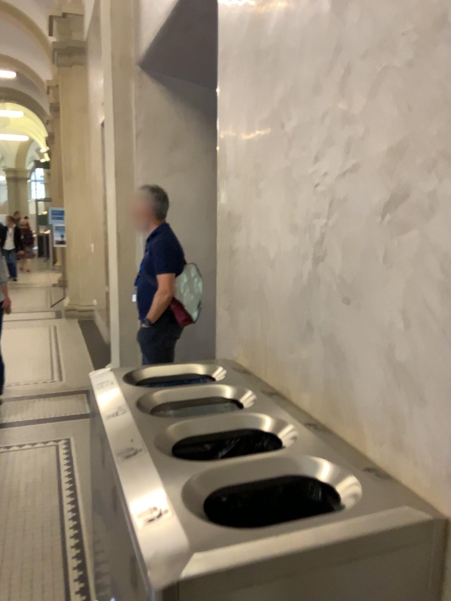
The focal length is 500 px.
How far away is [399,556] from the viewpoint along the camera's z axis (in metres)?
0.93

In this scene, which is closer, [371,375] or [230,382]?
[371,375]

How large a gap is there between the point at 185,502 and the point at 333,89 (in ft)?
3.43

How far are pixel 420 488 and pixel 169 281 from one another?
2115mm

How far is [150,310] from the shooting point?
2.98 metres

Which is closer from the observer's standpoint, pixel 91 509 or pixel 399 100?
pixel 399 100

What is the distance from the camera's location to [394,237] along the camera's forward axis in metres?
1.07

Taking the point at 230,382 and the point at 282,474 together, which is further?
the point at 230,382

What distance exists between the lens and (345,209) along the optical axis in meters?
1.24

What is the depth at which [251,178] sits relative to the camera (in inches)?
70.9

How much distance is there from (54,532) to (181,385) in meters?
1.32

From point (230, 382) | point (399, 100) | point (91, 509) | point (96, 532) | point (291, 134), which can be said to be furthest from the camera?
point (91, 509)

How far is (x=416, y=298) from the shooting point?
1.01m

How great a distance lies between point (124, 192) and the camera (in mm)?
3902

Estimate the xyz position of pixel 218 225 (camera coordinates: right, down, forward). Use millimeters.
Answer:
(-34, -312, 2109)

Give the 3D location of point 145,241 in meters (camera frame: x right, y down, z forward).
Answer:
(-0.49, -0.34, 2.98)

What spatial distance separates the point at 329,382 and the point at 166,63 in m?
2.84

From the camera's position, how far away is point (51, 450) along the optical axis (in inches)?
134

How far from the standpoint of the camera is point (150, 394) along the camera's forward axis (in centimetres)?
165

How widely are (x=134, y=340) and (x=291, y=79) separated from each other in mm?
2972

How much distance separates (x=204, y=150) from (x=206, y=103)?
35 centimetres

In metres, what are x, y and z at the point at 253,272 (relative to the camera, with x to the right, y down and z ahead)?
(0.10, -0.10, 1.81)

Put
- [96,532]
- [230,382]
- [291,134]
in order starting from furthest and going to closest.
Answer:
[96,532]
[230,382]
[291,134]
